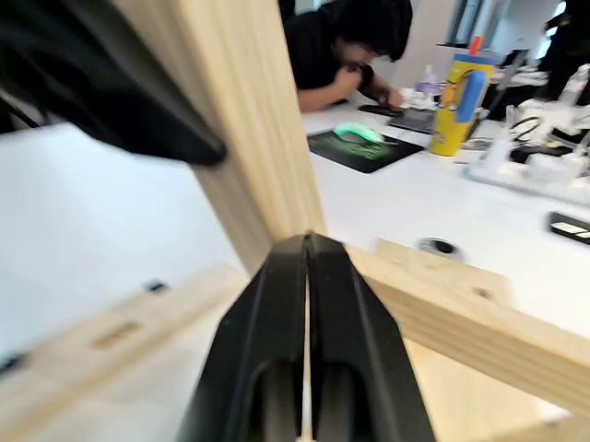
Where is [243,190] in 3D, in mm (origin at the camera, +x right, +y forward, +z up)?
(-19, 92, 14)

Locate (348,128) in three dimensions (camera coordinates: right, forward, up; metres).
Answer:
(0.121, 0.716, 0.268)

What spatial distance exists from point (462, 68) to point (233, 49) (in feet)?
2.244

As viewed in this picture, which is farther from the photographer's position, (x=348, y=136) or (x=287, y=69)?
(x=348, y=136)

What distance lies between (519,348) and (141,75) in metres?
0.139

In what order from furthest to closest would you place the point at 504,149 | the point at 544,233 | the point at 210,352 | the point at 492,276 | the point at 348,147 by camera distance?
1. the point at 348,147
2. the point at 504,149
3. the point at 544,233
4. the point at 492,276
5. the point at 210,352

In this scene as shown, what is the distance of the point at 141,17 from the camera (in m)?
0.063

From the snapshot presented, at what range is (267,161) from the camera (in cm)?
9.3

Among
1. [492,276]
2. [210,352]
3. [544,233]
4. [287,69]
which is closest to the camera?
[210,352]

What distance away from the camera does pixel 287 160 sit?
0.101m

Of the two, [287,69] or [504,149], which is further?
[504,149]

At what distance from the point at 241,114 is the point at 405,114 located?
1.089 meters

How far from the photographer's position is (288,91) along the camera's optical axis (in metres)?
0.097

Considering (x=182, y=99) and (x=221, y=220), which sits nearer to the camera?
(x=182, y=99)

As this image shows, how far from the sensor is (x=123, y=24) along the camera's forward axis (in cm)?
6.3

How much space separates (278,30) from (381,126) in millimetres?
879

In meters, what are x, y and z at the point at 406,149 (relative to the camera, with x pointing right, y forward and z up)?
(0.265, 0.705, 0.210)

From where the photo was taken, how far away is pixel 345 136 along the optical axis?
0.735 m

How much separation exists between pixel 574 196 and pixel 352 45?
75.1cm

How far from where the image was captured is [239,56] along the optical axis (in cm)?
7.4

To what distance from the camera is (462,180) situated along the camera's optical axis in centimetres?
57.1

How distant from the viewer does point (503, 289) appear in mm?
305

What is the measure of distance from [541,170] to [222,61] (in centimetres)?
62.4
